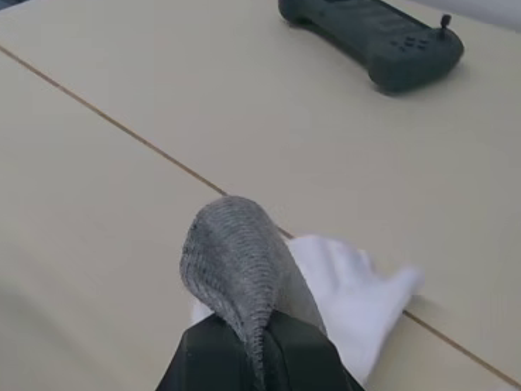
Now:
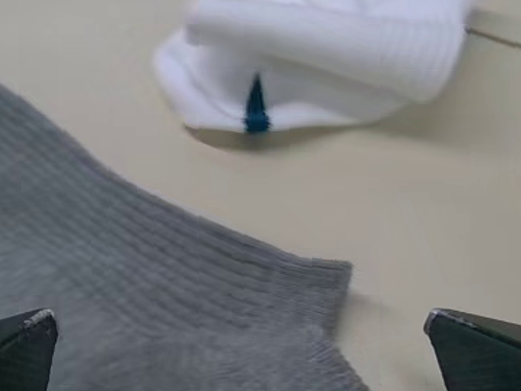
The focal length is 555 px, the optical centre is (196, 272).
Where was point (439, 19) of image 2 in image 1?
[371, 325]
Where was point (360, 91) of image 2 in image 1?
hidden
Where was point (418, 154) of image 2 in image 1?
out of view
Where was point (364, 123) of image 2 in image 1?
hidden
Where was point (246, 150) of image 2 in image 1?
out of view
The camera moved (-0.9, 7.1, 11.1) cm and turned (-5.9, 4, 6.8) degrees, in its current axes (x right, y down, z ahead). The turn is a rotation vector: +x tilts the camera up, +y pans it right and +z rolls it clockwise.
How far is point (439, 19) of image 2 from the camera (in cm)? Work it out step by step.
In image 1: (371, 325)
Lens distortion: too large to triangulate
Estimated depth ~ 17.6 cm
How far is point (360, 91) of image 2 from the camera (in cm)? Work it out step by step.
In image 1: hidden, so can't triangulate
Estimated depth ~ 18.4 cm
